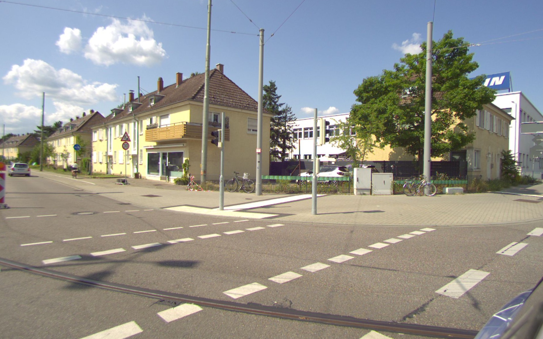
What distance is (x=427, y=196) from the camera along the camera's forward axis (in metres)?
15.4

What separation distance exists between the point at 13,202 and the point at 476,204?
18.9m

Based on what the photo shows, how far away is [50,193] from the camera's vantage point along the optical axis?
51.3 feet

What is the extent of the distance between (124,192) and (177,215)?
30.1 feet

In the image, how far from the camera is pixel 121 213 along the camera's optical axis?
9.78 metres

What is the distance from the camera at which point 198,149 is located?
23834 millimetres

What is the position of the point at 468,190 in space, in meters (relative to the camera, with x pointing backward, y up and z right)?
(-17.76, -1.15, 11.22)

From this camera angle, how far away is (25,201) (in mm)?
11984

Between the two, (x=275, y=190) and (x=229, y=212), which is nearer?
(x=229, y=212)

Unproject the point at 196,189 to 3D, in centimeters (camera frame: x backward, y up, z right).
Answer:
(-1804, -119, -452)

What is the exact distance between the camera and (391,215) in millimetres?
10135

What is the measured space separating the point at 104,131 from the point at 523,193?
4151cm

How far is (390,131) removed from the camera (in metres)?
18.4

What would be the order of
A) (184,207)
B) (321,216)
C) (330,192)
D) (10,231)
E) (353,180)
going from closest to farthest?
(10,231) → (321,216) → (184,207) → (330,192) → (353,180)

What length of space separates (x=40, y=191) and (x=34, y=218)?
1091 centimetres

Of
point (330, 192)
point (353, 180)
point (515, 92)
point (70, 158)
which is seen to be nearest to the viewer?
point (330, 192)

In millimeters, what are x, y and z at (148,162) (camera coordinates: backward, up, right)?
(-28860, 679, -11970)

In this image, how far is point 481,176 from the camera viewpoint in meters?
18.9

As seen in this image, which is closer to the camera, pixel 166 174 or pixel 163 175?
pixel 166 174

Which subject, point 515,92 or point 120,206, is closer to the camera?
point 120,206

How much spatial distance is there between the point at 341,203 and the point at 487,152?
17173 millimetres

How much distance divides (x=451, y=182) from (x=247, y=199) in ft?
38.4

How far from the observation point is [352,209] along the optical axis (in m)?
11.3
